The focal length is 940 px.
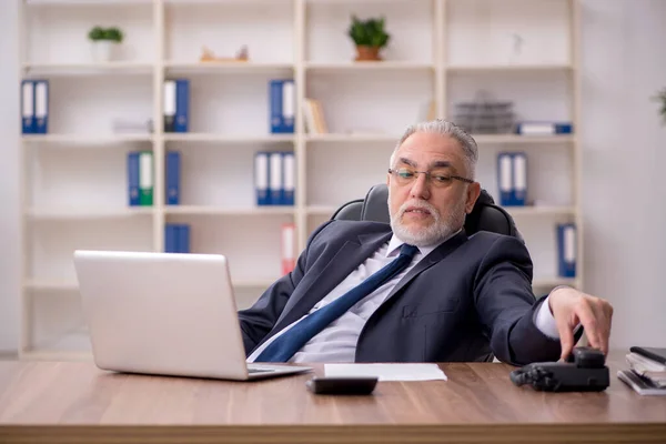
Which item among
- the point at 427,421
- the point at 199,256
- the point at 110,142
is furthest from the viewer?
the point at 110,142

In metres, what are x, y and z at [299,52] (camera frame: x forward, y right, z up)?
(5.23, -0.19, 0.94)

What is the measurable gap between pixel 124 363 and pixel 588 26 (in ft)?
14.7

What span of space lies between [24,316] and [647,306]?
361 centimetres

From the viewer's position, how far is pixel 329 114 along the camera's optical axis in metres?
5.48

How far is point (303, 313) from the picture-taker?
2.29 m

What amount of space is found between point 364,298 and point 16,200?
3.83 m

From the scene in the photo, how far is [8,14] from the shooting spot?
549 centimetres

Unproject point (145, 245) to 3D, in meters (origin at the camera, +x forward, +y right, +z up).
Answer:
(5.51, -1.10, -0.14)

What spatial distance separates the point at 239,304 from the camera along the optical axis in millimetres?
5543

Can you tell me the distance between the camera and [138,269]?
159cm

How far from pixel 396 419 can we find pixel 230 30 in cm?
449

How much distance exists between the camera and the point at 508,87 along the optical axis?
5.48 metres

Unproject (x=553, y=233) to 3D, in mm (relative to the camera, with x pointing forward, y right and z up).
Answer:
(5547, 1301, -69)

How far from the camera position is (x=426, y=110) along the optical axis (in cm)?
527

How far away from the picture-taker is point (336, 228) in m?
2.55

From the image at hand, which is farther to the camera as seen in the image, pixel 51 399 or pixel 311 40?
pixel 311 40

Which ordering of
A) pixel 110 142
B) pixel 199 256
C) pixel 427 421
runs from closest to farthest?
pixel 427 421
pixel 199 256
pixel 110 142

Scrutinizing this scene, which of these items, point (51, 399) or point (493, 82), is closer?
point (51, 399)

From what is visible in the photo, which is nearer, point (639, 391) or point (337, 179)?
point (639, 391)

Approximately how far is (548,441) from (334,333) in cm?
99

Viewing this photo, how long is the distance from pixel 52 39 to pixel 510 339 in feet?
14.6

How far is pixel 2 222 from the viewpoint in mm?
5516
